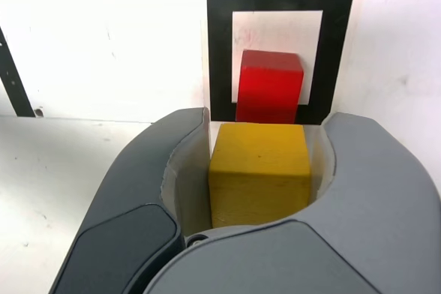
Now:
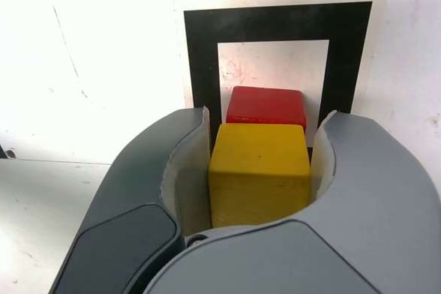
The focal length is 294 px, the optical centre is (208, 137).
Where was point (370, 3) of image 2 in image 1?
out of view
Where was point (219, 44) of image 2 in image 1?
[233, 13]
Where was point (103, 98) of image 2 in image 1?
[130, 60]
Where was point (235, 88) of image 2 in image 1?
[244, 51]
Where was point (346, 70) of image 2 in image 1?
[335, 37]
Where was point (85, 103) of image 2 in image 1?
[114, 64]
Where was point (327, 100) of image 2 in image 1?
[319, 64]
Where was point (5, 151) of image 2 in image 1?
[34, 109]
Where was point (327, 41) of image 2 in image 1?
[321, 11]
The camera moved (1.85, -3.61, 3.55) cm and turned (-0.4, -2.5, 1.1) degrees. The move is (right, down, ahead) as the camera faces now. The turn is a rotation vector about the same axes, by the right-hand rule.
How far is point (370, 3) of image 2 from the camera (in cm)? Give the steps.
Same point in image 1: out of view, so can't triangulate
Estimated depth: about 14.5 cm
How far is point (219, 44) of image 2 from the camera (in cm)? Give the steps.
Same point in image 1: (233, 13)
Lens distortion: small
With the camera's turn undone = (233, 13) rotated by (0.4, 2.5, -1.1) degrees = (244, 9)
Shift in y = 9 - 44 = -35 px
Pixels from centre = 9 - 137 = -128 px
Depth = (focal length * move down - pixels from centre * move ahead) / shift = (294 * (-3.61) - (-128) * 3.55) / (-35) = (-1061.34 - (-454.4)) / (-35) = -606.94 / (-35) = 17.3 cm
